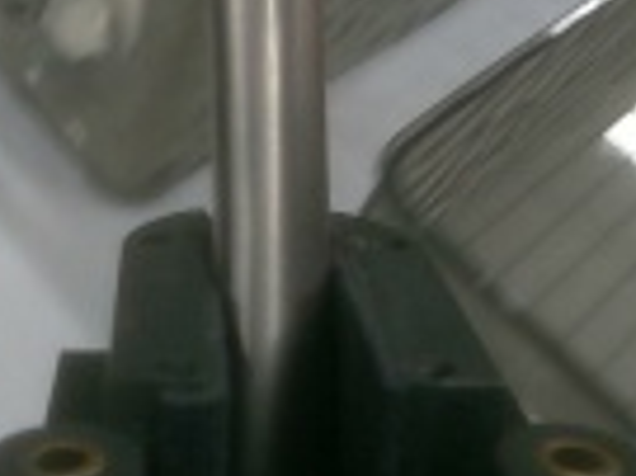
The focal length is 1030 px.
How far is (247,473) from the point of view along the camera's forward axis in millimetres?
86

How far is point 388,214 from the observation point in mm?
160

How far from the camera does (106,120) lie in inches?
8.20

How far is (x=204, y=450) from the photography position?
0.07 m

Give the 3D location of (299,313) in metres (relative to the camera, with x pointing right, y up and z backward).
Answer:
(-0.002, -0.007, -0.090)

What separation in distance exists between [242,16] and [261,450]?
38mm

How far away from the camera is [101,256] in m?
0.22

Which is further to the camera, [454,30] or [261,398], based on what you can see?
[454,30]

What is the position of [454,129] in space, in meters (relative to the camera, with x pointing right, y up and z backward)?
(0.022, 0.018, -0.179)

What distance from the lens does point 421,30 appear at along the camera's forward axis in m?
0.28

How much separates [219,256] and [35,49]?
0.14 meters

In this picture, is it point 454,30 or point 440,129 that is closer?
point 440,129

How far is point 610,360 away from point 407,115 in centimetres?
7.7

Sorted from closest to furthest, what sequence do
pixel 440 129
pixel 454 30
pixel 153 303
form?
pixel 153 303 < pixel 440 129 < pixel 454 30

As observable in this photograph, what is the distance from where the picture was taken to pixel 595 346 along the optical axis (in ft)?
0.82

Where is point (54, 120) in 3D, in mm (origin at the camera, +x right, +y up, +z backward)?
(-60, 27, -226)

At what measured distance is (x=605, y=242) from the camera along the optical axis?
266 mm

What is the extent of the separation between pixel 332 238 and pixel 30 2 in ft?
0.43

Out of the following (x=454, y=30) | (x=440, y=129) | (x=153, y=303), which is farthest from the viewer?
(x=454, y=30)

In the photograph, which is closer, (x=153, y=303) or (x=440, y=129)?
(x=153, y=303)

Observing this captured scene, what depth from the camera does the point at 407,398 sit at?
0.07m

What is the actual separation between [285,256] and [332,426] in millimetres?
15
